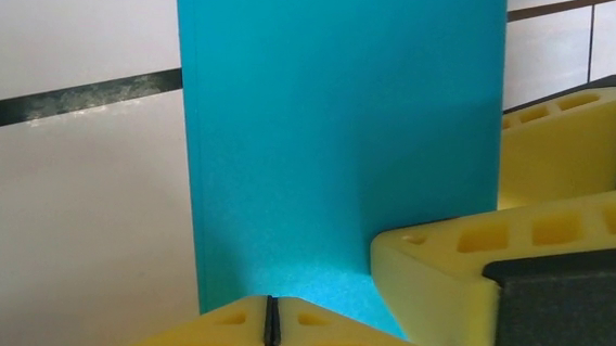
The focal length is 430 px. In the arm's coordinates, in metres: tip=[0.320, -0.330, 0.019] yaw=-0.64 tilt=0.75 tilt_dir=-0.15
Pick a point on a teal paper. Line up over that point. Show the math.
Teal paper: pixel (342, 53)
Spot straight below the gripper: (252, 303)
Gap right in the image ≈ 0.021 m
Gap up in the image ≈ 0.058 m
Image right, in the arm's axes = (cos(yaw), sin(yaw)) = (cos(-0.64), sin(-0.64)) = (0.802, -0.597)
Image up, in the arm's axes = (-sin(yaw), cos(yaw)) = (0.597, 0.802)
Move = gap right · image right + gap up · image up = 0.021 · (0.802, -0.597) + 0.058 · (0.597, 0.802) = (0.051, 0.034) m
Goal = tip + move = (0.320, -0.330) + (0.051, 0.034) = (0.371, -0.296) m
Length of the move = √(0.051² + 0.034²) = 0.061 m
Lined up to begin with (within 0.02 m)? 0.061 ≥ 0.02, so no
